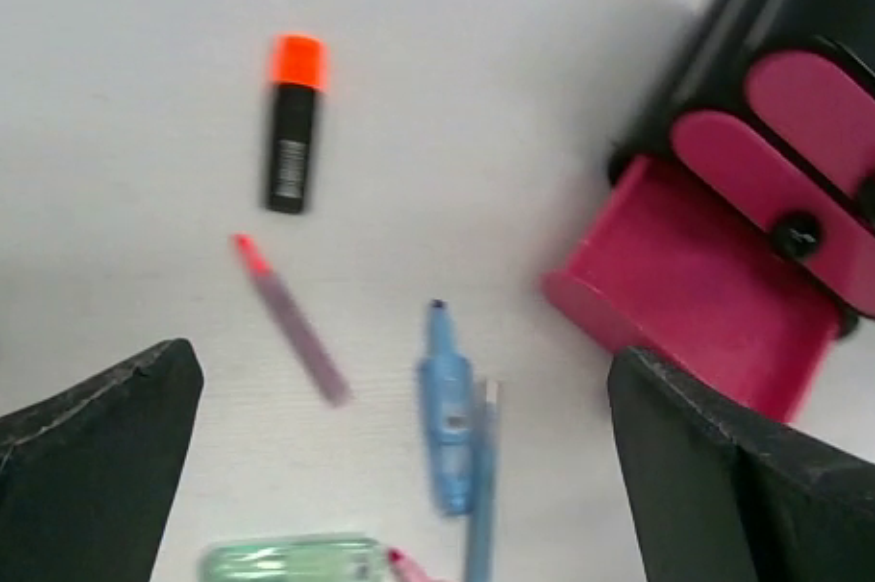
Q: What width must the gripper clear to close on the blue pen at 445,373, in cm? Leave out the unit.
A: 3
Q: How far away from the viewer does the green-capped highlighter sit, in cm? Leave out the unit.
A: 37
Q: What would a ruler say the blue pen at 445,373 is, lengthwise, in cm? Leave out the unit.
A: 11
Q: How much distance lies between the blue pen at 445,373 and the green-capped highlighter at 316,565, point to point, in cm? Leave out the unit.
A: 12
